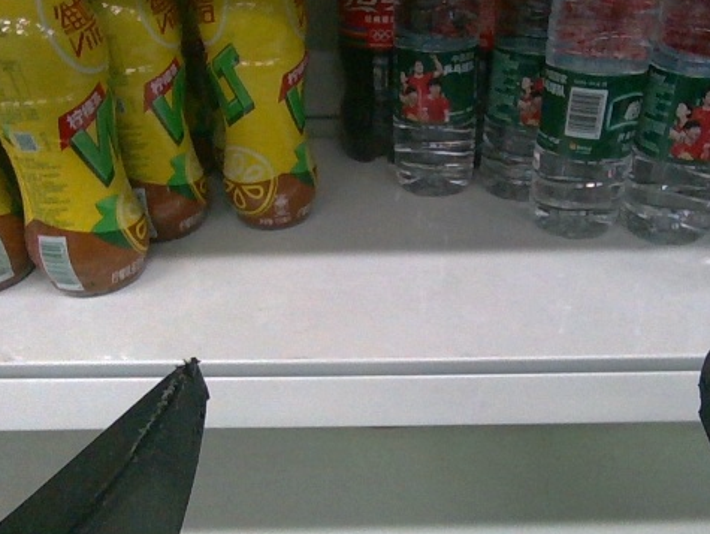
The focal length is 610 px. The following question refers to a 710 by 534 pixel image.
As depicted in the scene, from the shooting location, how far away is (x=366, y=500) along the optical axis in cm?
53.3

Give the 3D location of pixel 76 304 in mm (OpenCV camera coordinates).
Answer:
(-164, 22, 367)

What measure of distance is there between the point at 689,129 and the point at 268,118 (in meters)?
0.26

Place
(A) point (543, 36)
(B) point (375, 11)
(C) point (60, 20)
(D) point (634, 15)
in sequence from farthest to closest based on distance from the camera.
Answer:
1. (B) point (375, 11)
2. (A) point (543, 36)
3. (D) point (634, 15)
4. (C) point (60, 20)

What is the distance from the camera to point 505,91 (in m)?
0.43

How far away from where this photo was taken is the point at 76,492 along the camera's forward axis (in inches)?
2.86

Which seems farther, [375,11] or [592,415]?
[375,11]

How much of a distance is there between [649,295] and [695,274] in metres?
0.04

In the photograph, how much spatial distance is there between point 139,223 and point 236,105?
0.10 meters

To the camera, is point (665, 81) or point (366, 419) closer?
point (366, 419)

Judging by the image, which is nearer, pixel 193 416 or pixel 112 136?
pixel 193 416

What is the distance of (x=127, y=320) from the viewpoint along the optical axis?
1.153ft

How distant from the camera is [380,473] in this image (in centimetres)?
55.5

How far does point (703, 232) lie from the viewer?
0.40 metres

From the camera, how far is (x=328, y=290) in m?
0.37

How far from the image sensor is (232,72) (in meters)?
0.37

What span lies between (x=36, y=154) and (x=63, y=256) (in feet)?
0.20

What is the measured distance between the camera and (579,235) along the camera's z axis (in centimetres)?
41.1

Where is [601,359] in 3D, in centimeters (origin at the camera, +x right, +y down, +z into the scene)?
(13.0, 4.9, 31.0)

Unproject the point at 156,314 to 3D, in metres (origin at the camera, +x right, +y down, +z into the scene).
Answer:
(-0.114, 0.028, 0.356)

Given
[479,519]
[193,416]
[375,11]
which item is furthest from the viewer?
[479,519]

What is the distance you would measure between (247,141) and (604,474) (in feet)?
1.41

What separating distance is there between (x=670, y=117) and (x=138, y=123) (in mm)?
330
